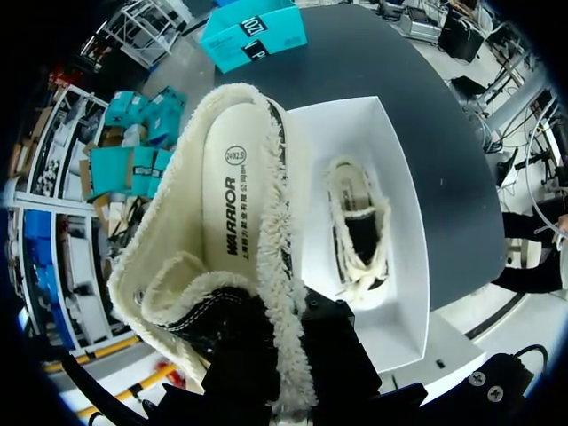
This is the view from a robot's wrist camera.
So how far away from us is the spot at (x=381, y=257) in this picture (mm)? The spot at (x=381, y=257) sits about 238 mm away.
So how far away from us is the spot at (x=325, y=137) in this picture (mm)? The spot at (x=325, y=137) sits about 308 mm away.
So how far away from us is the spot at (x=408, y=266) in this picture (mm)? The spot at (x=408, y=266) sits about 233 mm away.
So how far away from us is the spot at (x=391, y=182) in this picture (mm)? The spot at (x=391, y=182) sits about 258 mm away.
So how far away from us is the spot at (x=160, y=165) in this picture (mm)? The spot at (x=160, y=165) sits about 1039 mm away.
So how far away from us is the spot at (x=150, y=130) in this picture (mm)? The spot at (x=150, y=130) sits about 1264 mm away.
